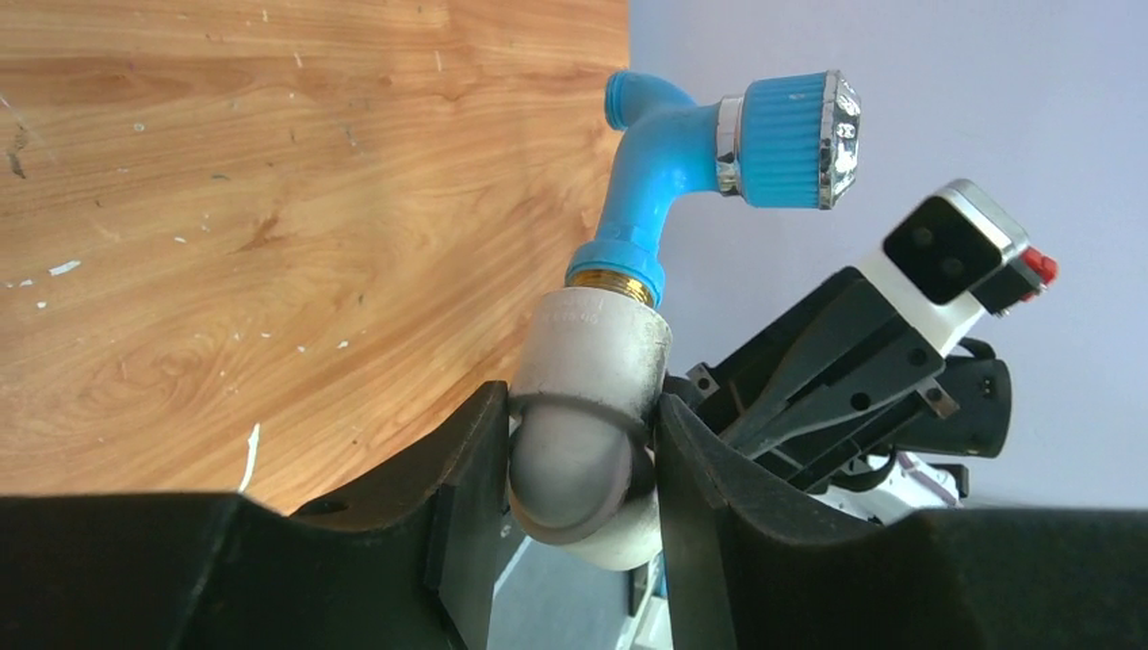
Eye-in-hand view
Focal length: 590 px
If someone viewed this photo upside down, would the white fitting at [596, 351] look higher than the ribbed blue knob to them?
yes
If tape were laid horizontally from the left edge of the picture, which would it reach only using more tape, the ribbed blue knob or the white fitting?
the ribbed blue knob
With the origin at the ribbed blue knob and x increasing to the right in the image, is the white fitting's x coordinate positive or negative?
negative
